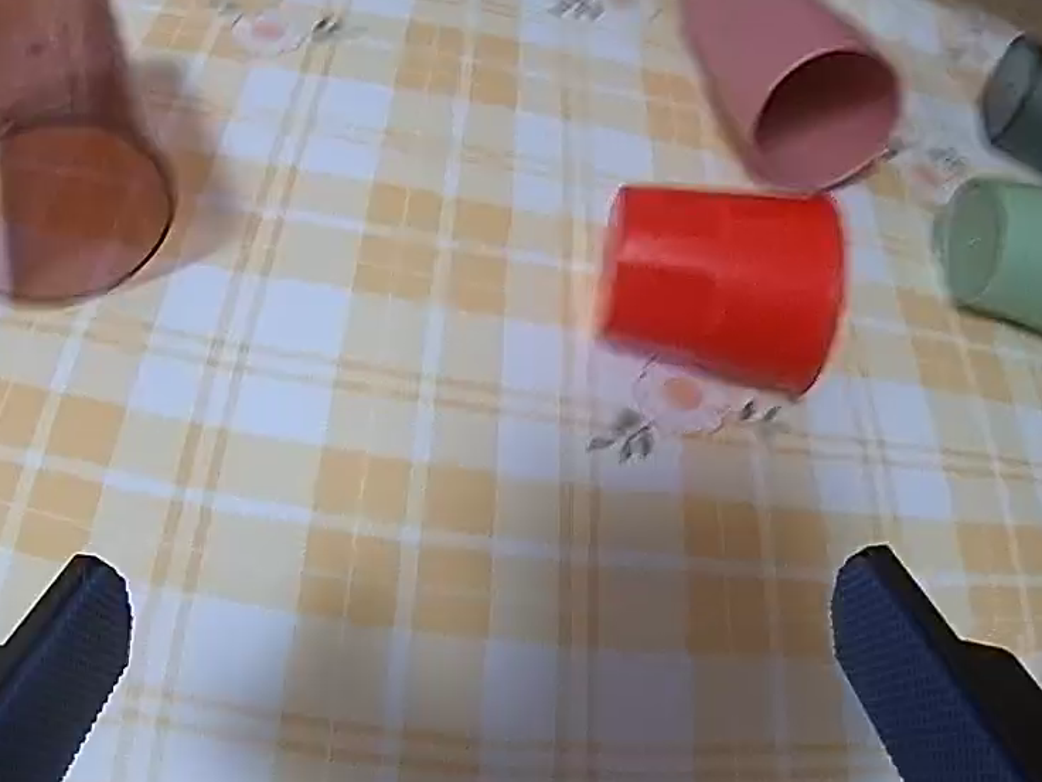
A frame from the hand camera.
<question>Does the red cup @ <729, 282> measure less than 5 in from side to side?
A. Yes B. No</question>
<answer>A</answer>
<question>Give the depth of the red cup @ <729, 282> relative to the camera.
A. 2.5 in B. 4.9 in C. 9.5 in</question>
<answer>C</answer>
